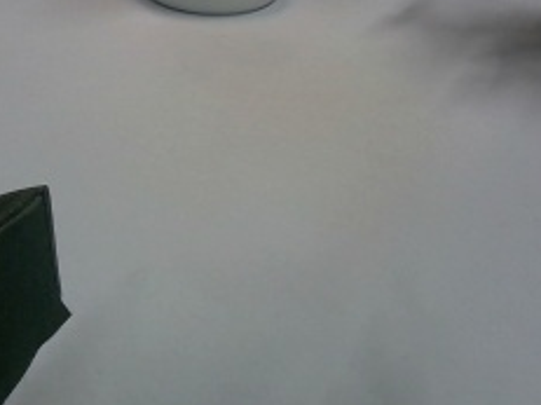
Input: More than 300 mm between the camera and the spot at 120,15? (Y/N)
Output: Y
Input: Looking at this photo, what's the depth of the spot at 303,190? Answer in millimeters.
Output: 235 mm
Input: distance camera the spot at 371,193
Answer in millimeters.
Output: 239 mm
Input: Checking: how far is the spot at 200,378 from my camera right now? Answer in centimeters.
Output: 16.3 cm
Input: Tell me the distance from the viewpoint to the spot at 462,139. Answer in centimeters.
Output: 27.8 cm
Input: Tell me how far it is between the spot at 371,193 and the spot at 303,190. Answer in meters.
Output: 0.032 m
